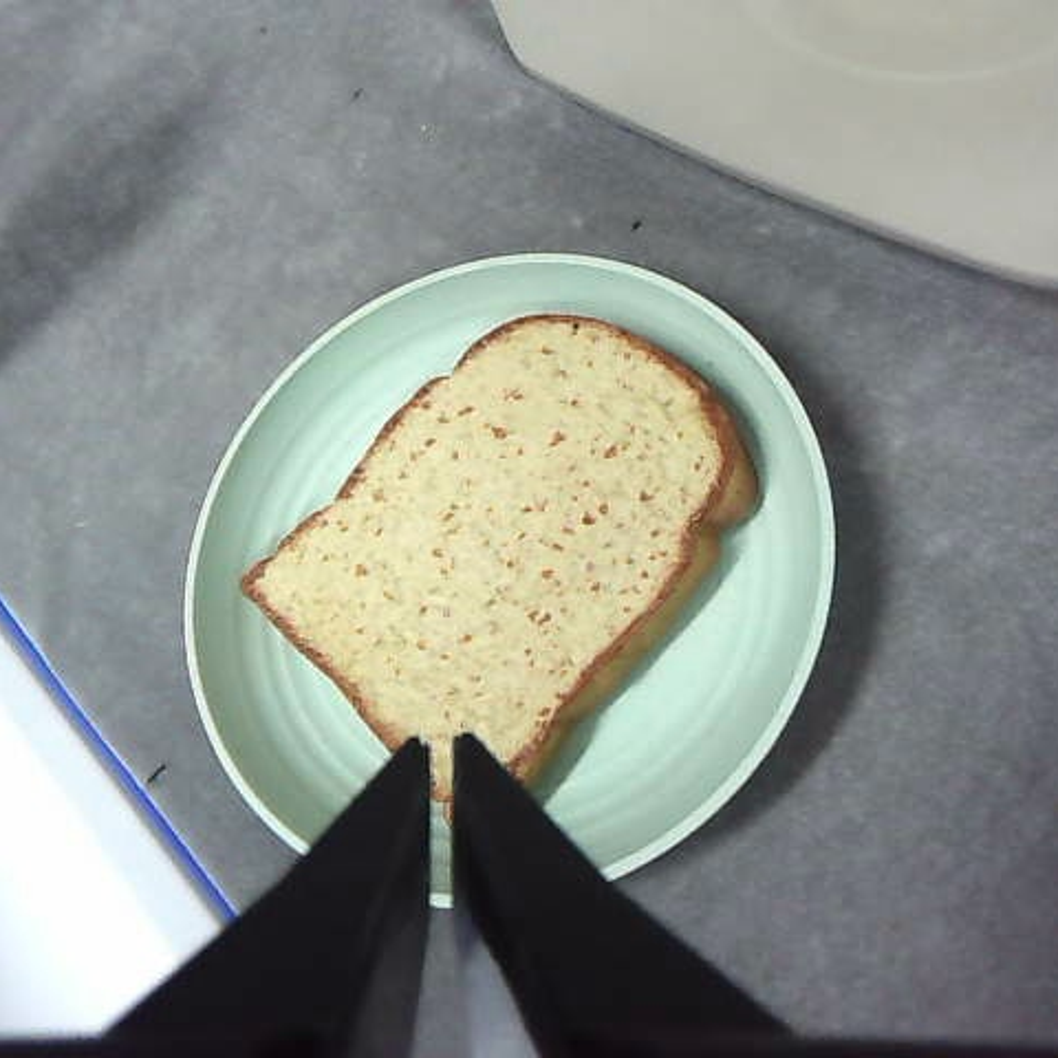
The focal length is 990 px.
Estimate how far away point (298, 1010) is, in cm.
6.8
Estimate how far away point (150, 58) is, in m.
0.476
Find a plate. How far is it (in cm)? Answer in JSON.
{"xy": [662, 759], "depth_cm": 27.5}
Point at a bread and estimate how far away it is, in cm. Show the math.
Position in the image: (523, 527)
Opposite edges: (357, 707), (684, 364)
Apparent span = sqrt((684 - 357)^2 + (707 - 364)^2) = 474 px
Physical span ≈ 13.8 cm
Distance = focal length * physical span / apparent span = 990 * 13.8 / 474 = 28.8 cm
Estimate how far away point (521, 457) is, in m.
0.302
